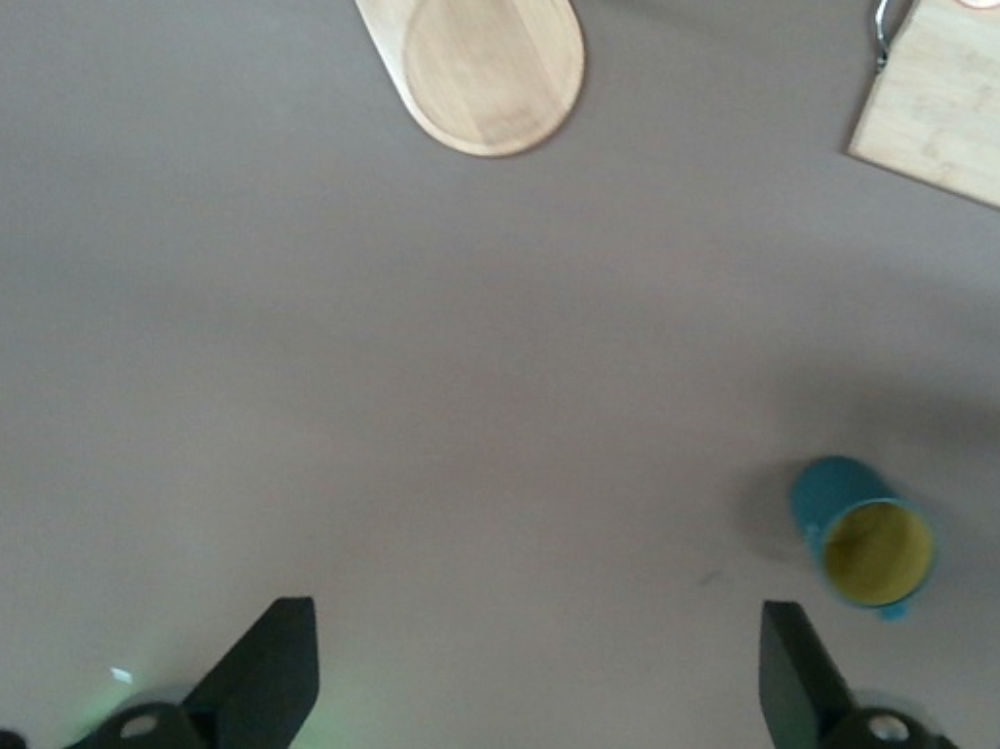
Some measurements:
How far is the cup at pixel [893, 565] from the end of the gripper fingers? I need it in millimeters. 416
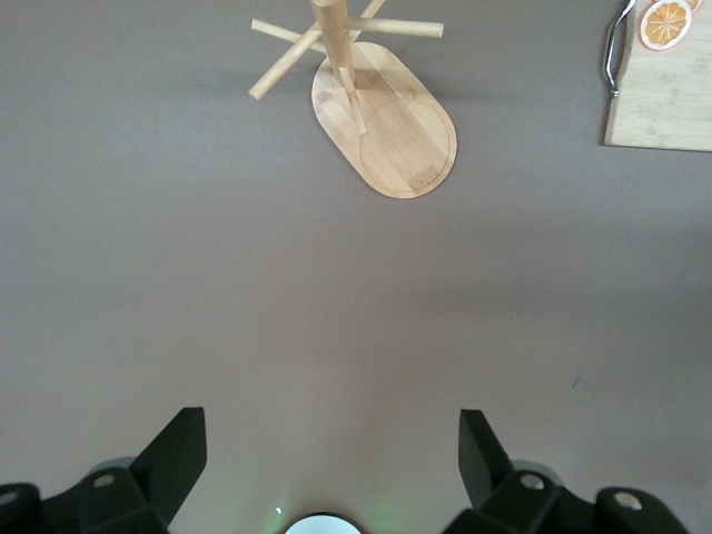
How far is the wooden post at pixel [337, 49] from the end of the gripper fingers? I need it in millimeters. 344
